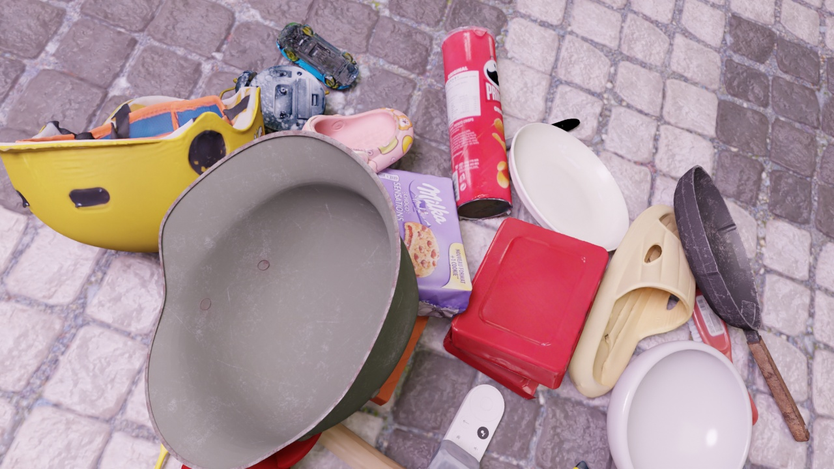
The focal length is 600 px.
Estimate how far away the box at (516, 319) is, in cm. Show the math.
Edge pixels: (554, 231), (495, 380)
Actual size across the line of sight ~ 17.2 cm
Apparent size = sqrt((554 - 495)**2 + (380 - 231)**2) = 160 px
Distance = focal length * actual size / apparent size = 600 * 17.2 / 160 = 64.5 cm
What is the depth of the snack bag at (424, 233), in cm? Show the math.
Edge pixels: (410, 171), (453, 316)
Actual size across the line of sight ~ 16.3 cm
Apparent size = sqrt((453 - 410)**2 + (316 - 171)**2) = 151 px
Distance = focal length * actual size / apparent size = 600 * 16.3 / 151 = 64.8 cm
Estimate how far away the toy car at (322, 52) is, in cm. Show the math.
Edge pixels: (281, 30), (355, 81)
Actual size across the line of sight ~ 11.0 cm
Apparent size = sqrt((355 - 281)**2 + (81 - 30)**2) = 90 px
Distance = focal length * actual size / apparent size = 600 * 11.0 / 90 = 73.3 cm
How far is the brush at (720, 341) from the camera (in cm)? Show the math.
Edge pixels: (697, 290), (754, 423)
Actual size across the line of sight ~ 17.4 cm
Apparent size = sqrt((754 - 697)**2 + (423 - 290)**2) = 145 px
Distance = focal length * actual size / apparent size = 600 * 17.4 / 145 = 72.0 cm
